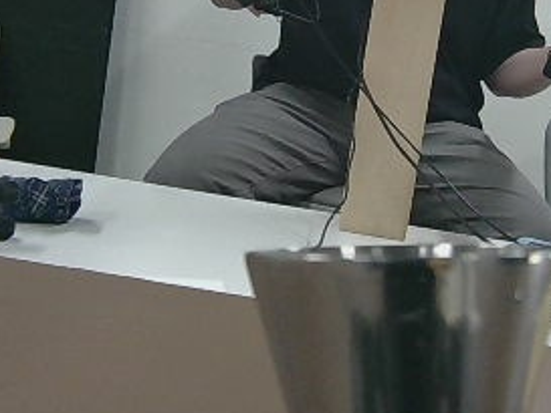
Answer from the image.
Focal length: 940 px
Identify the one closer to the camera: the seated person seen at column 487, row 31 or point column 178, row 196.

point column 178, row 196

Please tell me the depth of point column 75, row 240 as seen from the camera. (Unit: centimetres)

109.3 cm

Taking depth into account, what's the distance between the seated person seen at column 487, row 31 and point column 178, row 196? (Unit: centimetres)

65.9 cm

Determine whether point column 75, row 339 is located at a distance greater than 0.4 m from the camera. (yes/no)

yes

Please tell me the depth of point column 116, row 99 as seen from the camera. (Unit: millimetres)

2560 mm

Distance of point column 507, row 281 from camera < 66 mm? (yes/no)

no

